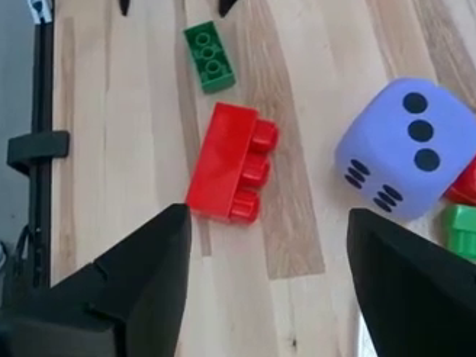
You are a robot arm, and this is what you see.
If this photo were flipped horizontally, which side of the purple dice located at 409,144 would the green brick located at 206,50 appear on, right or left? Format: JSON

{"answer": "right"}

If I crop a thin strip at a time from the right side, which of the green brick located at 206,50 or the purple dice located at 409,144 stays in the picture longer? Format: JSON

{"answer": "the green brick"}

